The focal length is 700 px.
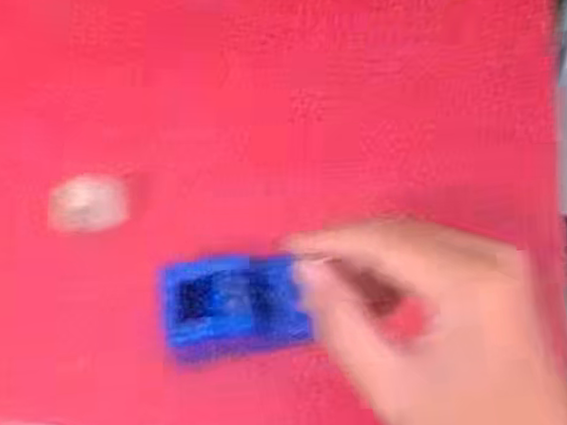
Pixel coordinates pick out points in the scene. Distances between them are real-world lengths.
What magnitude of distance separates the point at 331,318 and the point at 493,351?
0.066 m

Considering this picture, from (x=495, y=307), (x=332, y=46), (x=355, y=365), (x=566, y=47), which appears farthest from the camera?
(x=566, y=47)

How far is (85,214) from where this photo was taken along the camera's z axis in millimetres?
439

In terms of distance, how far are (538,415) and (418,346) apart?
53mm

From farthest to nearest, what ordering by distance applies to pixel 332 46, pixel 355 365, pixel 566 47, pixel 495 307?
pixel 566 47 > pixel 332 46 > pixel 355 365 > pixel 495 307

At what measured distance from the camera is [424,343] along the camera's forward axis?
278 millimetres

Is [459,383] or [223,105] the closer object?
[459,383]

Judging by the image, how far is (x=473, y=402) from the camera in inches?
10.75

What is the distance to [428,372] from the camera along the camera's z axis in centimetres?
27.9

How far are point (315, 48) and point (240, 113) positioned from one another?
8.2cm

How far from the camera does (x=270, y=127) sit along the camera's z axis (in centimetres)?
57.8

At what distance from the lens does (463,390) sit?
0.273m

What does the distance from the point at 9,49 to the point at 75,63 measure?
5.0cm

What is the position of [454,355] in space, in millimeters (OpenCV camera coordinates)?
(66, 55, 273)

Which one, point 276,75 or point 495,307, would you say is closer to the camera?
point 495,307

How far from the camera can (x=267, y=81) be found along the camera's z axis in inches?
22.87

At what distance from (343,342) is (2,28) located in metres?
0.410

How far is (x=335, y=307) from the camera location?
294 millimetres

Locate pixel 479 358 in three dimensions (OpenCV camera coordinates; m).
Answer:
(0.075, 0.056, 0.269)

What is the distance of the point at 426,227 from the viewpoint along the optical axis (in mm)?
284

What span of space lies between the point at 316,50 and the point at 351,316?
0.330 m

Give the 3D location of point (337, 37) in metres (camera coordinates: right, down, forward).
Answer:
(0.044, -0.143, 0.568)

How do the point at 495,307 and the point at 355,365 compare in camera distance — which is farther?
the point at 355,365
